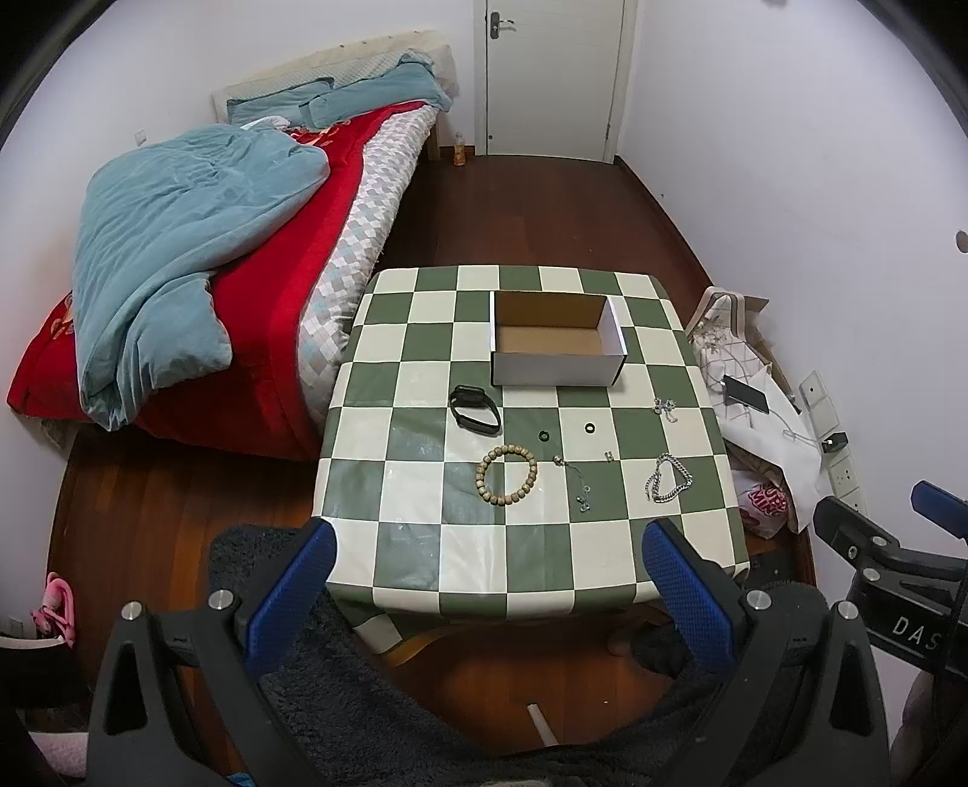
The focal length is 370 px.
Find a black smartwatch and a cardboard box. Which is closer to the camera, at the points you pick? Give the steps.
Black smartwatch: at (465, 395), depth ≈ 48.8 cm
Cardboard box: at (546, 337), depth ≈ 56.6 cm
Comparison: 48.8 < 56.6
Answer: black smartwatch
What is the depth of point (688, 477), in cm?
44.1
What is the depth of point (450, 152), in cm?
197.5
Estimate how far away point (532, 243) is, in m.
1.441
